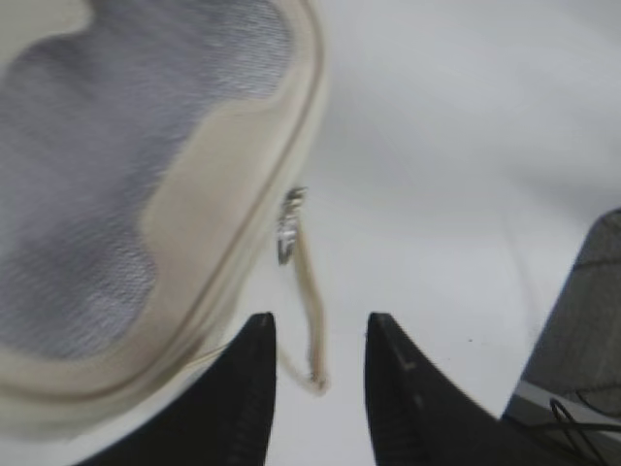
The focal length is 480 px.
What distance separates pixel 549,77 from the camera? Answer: Roughly 379 millimetres from the viewpoint.
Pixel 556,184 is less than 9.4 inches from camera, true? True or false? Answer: False.
